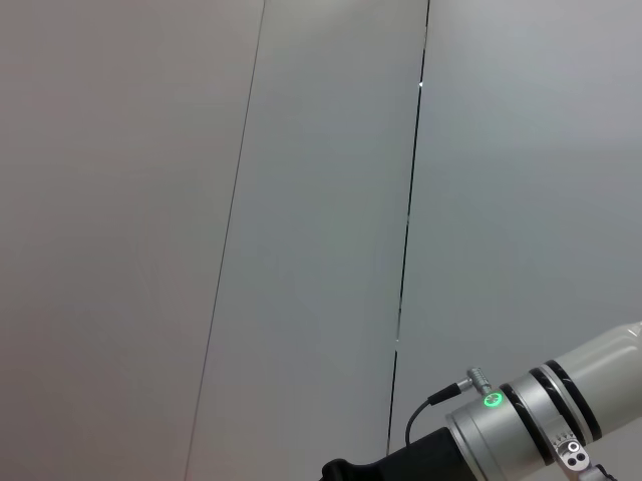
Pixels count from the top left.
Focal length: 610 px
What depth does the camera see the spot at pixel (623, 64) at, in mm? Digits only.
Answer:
920
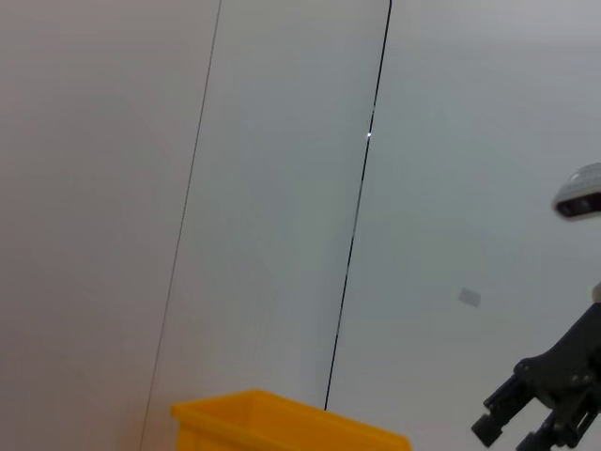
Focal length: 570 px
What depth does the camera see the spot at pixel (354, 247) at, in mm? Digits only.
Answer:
952
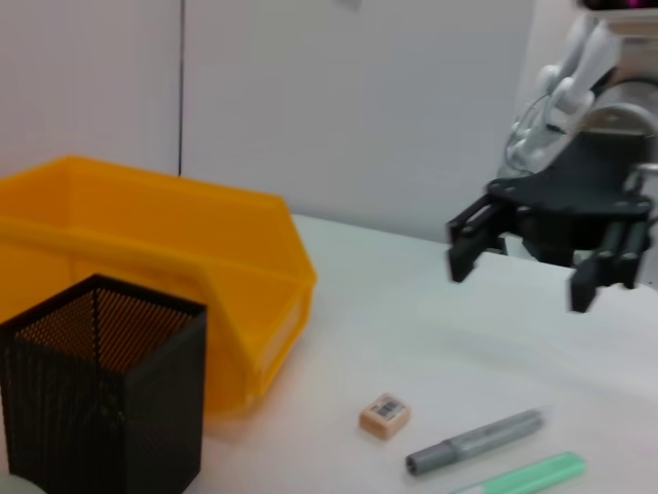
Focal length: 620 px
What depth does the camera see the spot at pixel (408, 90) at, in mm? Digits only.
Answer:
740
